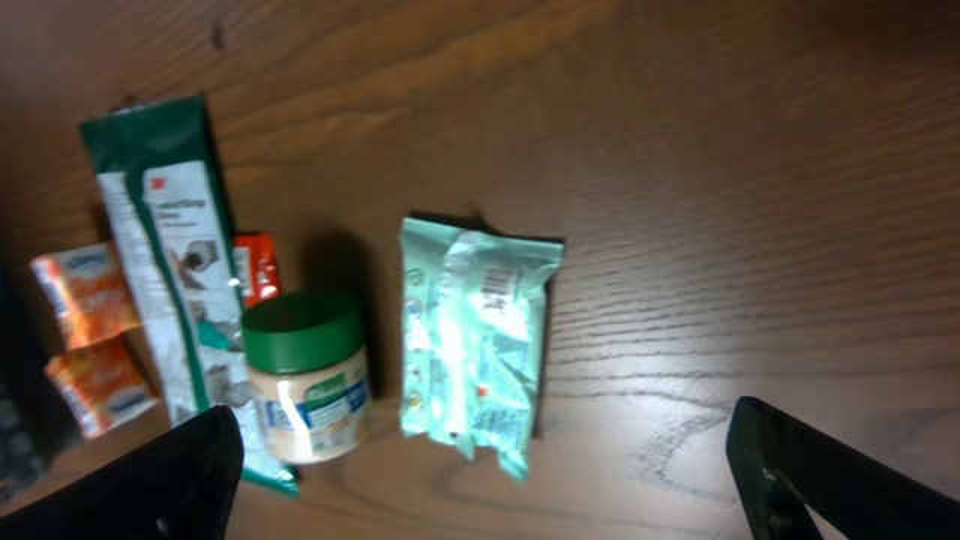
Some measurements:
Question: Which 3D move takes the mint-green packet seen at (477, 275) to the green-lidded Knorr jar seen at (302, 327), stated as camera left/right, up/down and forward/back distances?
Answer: 91 millimeters left / 27 millimeters down / 14 millimeters forward

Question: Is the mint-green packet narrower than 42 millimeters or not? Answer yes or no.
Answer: no

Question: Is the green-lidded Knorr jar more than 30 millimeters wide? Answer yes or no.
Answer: yes

